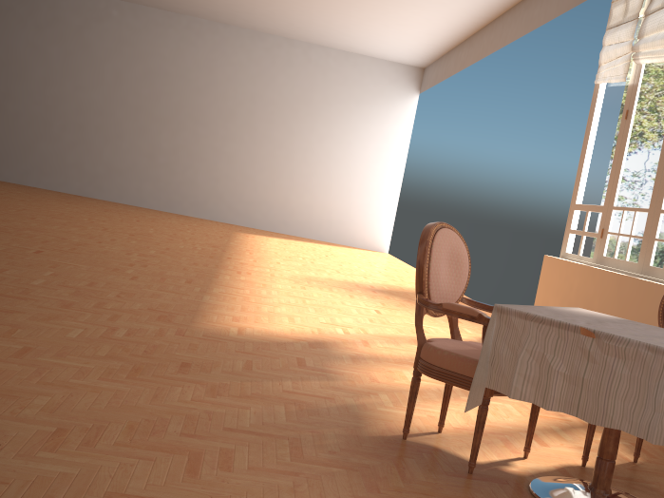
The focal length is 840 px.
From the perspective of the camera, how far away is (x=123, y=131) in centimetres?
1732

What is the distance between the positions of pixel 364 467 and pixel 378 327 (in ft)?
11.9

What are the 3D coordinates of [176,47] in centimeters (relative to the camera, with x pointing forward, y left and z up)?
(1727, 315, 410)

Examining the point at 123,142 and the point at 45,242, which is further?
the point at 123,142

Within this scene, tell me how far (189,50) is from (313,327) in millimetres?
12428

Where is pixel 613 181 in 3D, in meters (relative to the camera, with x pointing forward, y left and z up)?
(6.84, -2.33, 0.56)

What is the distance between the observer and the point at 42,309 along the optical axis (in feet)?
16.1

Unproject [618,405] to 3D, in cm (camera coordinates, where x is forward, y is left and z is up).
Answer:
(271, -94, -51)

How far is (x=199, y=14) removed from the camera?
55.5 ft

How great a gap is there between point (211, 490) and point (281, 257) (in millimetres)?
9173

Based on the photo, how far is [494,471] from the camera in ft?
10.9

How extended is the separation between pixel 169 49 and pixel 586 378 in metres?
15.7

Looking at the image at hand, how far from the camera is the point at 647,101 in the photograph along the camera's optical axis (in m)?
6.49

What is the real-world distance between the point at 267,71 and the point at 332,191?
281 centimetres

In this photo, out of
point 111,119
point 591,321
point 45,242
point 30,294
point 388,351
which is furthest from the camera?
point 111,119

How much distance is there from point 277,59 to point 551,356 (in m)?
15.3

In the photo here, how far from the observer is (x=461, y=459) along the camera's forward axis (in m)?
3.41

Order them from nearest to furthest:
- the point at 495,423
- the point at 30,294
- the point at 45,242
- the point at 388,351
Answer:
1. the point at 495,423
2. the point at 30,294
3. the point at 388,351
4. the point at 45,242

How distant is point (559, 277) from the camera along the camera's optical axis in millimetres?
7229

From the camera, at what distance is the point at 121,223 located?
12.2 meters

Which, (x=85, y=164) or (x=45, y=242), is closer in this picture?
(x=45, y=242)

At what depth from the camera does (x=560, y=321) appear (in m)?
2.87

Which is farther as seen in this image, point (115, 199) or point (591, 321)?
point (115, 199)
